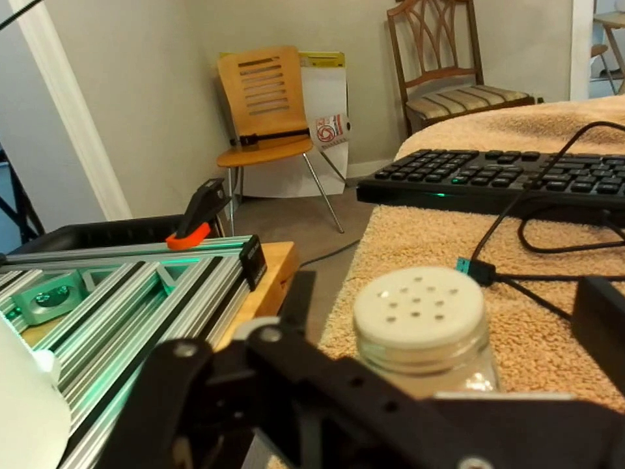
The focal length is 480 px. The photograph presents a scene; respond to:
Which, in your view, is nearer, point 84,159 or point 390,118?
point 84,159

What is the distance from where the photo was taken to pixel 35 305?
45.4 cm

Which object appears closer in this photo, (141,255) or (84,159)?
(141,255)

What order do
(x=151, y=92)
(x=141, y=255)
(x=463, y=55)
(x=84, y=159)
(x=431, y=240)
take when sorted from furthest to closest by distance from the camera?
(x=463, y=55) > (x=151, y=92) > (x=84, y=159) > (x=141, y=255) > (x=431, y=240)

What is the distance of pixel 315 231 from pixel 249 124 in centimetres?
66.7

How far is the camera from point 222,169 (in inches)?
99.83

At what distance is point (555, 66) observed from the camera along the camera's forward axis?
220.3 centimetres

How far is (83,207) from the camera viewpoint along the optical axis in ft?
5.733

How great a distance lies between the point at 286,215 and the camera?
247.7cm

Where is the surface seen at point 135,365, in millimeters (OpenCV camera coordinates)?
(-110, 82, 310)

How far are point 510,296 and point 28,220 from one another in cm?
230.8

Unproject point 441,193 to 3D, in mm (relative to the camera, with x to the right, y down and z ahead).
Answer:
(117, -37, 425)

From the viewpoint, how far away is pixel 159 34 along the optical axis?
2.120 m

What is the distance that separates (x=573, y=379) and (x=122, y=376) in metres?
0.257

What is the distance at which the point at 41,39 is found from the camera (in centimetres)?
152.5

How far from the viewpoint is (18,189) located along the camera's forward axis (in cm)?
200.2

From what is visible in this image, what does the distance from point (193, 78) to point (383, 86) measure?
36.47 inches

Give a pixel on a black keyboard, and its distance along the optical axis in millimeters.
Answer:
(558, 182), 384 millimeters
